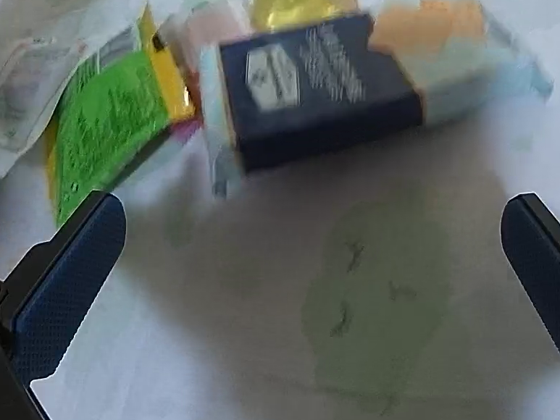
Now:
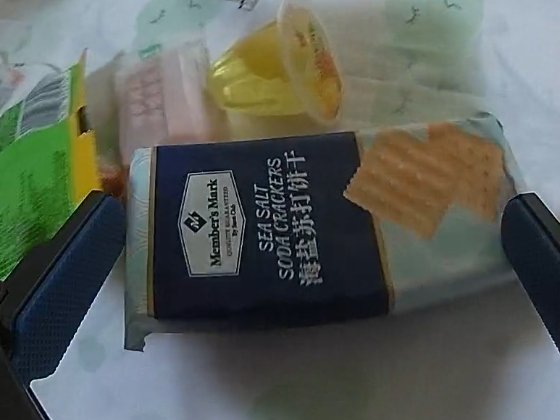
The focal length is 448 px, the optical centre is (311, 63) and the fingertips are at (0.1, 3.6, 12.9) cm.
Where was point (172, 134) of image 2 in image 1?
[230, 39]
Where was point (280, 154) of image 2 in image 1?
[315, 28]
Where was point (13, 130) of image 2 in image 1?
[93, 70]
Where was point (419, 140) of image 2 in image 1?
[415, 6]
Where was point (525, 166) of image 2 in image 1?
[510, 27]
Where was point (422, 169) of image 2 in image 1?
[422, 21]
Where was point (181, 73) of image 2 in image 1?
[230, 8]
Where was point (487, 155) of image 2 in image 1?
[469, 8]
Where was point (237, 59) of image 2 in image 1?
out of view
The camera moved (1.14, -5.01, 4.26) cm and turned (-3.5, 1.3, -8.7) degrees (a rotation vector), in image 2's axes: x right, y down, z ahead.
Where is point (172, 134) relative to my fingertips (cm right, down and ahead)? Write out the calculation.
Same point in image 1: (230, 39)
Lens distortion: small
Corrected for the turn = (230, 39) rotated by (3.5, -1.3, 8.7) degrees = (226, -2)
Parallax in y = -2 - 134 = -136 px
Pixels from centre = -2 - 63 = -65 px
Depth = (focal length * move down - pixels from centre * move ahead) / parallax = (448 * (-5.01) - (-65) * 4.26) / (-136) = (-2244.48 - (-276.9)) / (-136) = -1967.58 / (-136) = 14.5 cm
Right of the camera ≈ -4.7 cm
Down from the camera ≈ 2.4 cm
Offset = (right, down, depth) - fingertips = (-4.7, 2.4, 14.5) - (0.1, 3.6, 12.9) = (-4.8, -1.2, 1.6) cm
Between the fingers? no
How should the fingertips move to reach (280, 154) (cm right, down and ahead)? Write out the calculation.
Same point in image 1: (315, 28)
Lens distortion: small
Corrected for the turn = (315, 28) rotated by (3.5, -1.3, 8.7) degrees = (312, 1)
Parallax in y = 1 - 154 = -153 px
Pixels from centre = 1 - 63 = -62 px
Depth = (focal length * move down - pixels from centre * move ahead) / parallax = (448 * (-5.01) - (-62) * 4.26) / (-153) = (-2244.48 - (-264.12)) / (-153) = -1980.36 / (-153) = 12.9 cm
Right of the camera = (x - centre x) * depth / focal length = (280 - 311) * 12.9 / 448 = -0.9 cm
Down from the camera = (y - centre y) * depth / focal length = (154 - 63) * 12.9 / 448 = 2.6 cm
Offset = (right, down, depth) - fingertips = (-0.9, 2.6, 12.9) - (0.1, 3.6, 12.9) = (-1.0, -1.0, 0.0) cm
Between the fingers? yes
